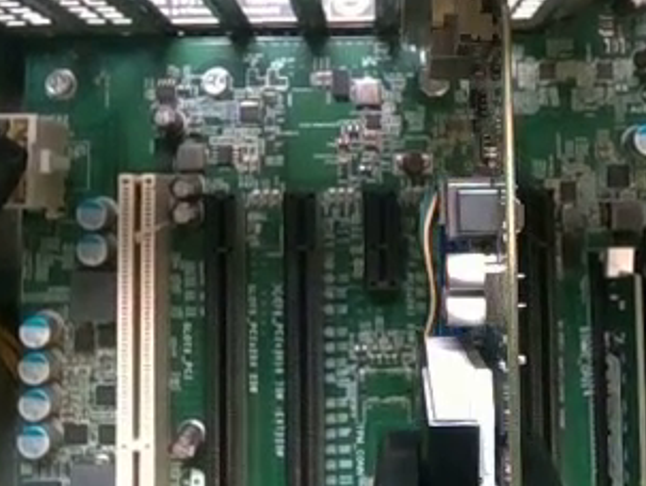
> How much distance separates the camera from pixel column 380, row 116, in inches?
Approximately 8.8 inches.
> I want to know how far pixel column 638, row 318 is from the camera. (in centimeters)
Around 22.0 centimeters.
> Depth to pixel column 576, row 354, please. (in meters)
I'd estimate 0.223 meters.
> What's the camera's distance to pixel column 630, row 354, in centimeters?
Around 22.1 centimeters.
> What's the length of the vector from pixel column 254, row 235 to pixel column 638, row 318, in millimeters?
104 millimeters
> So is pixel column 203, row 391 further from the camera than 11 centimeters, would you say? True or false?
true
